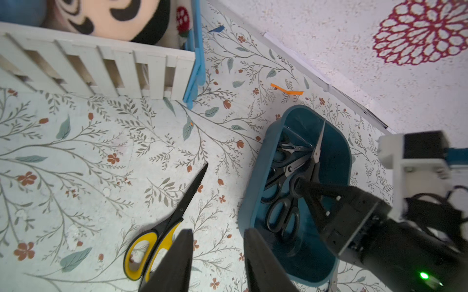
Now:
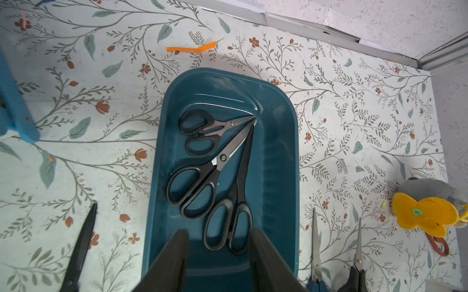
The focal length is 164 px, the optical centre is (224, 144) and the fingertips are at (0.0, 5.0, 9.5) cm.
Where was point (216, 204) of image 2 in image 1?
[279, 199]
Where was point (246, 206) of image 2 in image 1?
[297, 210]
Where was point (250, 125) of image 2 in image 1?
[310, 154]
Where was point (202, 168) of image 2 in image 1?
[277, 170]
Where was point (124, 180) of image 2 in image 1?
[226, 156]
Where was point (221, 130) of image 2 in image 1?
[292, 149]
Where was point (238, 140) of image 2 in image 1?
[301, 161]
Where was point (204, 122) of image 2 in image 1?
[283, 140]
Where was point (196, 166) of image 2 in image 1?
[274, 167]
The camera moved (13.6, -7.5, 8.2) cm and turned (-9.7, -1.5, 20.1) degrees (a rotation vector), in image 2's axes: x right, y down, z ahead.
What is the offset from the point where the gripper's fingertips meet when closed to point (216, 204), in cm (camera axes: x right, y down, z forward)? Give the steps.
Match in image 1: (279, 199)
Lens distortion: small
Corrected for the turn = (279, 199) rotated by (9.7, 1.5, -20.1) degrees = (293, 148)
Disparity in x = 293 - 216 = 77 px
Pixels from centre = 293 - 224 = 69 px
Depth = (focal length · move right - pixels from centre · move ahead) / disparity = (164 · 13.6 - 69 · 8.2) / 77 = (2230.4 - 565.8) / 77 = 1664.6 / 77 = 21.6 cm
Right of the camera ≈ -1.1 cm
Down from the camera ≈ 7.4 cm
From the fingertips = (right, down, depth) - fingertips = (-1.1, 7.4, 21.6) - (0.0, 5.0, 9.5) = (-1.1, 2.4, 12.1) cm
Between the fingers? no
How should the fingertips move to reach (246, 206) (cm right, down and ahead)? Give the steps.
Match in image 1: (297, 210)
Lens distortion: small
Corrected for the turn = (297, 210) rotated by (9.7, 1.5, -20.1) degrees = (312, 152)
Disparity in x = 312 - 246 = 66 px
Pixels from centre = 312 - 224 = 88 px
Depth = (focal length · move right - pixels from centre · move ahead) / disparity = (164 · 13.6 - 88 · 8.2) / 66 = (2230.4 - 721.6) / 66 = 1508.8 / 66 = 22.9 cm
Right of the camera ≈ 3.0 cm
Down from the camera ≈ 8.1 cm
From the fingertips = (right, down, depth) - fingertips = (3.0, 8.1, 22.9) - (0.0, 5.0, 9.5) = (3.0, 3.1, 13.4) cm
Between the fingers? no
